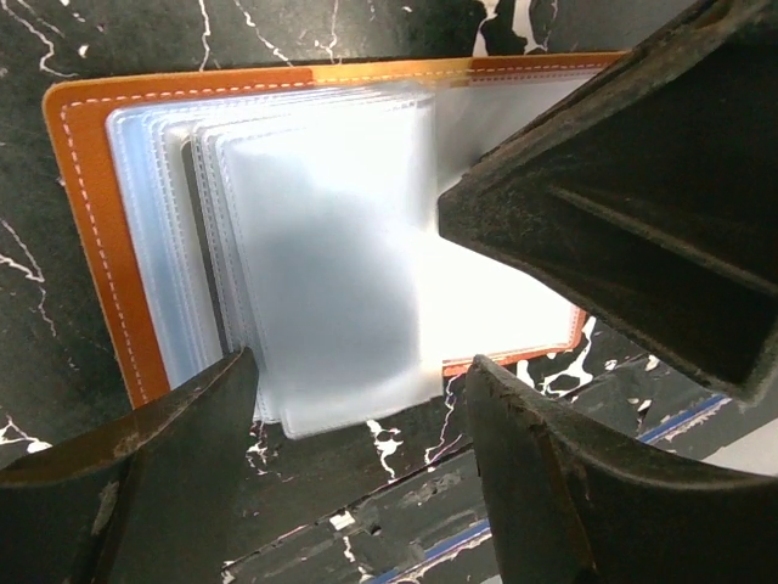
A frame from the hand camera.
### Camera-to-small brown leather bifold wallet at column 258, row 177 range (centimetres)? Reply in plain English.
In camera coordinates, the small brown leather bifold wallet at column 258, row 177 has a depth of 12.3 centimeters.

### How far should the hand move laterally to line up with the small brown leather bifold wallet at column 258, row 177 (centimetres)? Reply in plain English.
The side-to-side move that centers the gripper on the small brown leather bifold wallet at column 258, row 177 is 2.3 centimeters to the left.

